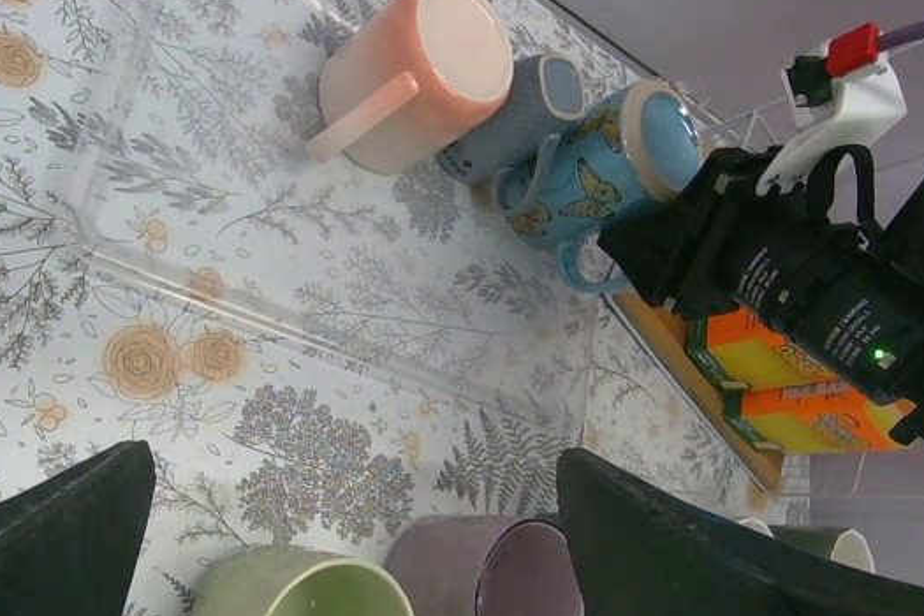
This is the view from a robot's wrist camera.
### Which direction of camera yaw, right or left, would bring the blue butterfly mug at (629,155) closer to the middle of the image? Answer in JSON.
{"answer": "right"}

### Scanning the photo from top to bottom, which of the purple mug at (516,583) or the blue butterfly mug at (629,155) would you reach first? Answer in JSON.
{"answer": "the blue butterfly mug"}

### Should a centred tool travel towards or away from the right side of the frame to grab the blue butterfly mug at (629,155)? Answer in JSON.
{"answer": "towards"}

